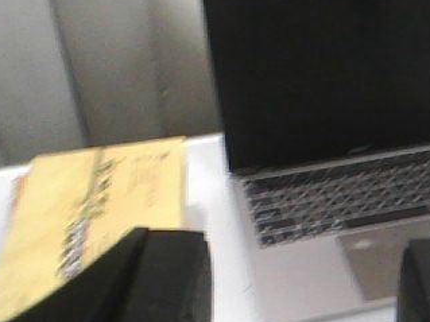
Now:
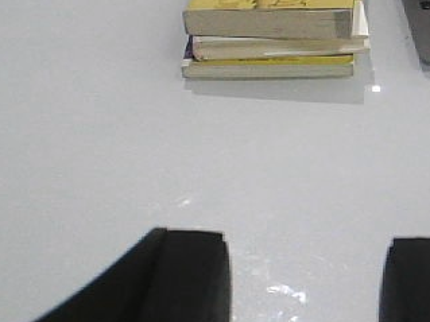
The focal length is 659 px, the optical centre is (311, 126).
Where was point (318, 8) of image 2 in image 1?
hidden
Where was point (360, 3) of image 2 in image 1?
hidden
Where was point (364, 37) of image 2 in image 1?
hidden
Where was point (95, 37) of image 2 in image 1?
out of view
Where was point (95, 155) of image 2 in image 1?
out of view
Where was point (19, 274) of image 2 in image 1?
out of view
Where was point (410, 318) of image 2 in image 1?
on the gripper
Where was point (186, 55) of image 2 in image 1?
out of view
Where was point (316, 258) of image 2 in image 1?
out of view
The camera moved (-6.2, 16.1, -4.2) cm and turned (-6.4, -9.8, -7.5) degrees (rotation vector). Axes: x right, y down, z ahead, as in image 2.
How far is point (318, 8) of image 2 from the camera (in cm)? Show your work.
Same point in image 1: hidden, so can't triangulate
Estimated depth: about 55.4 cm
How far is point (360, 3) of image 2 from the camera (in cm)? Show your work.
Same point in image 1: hidden, so can't triangulate
Estimated depth: about 62.0 cm
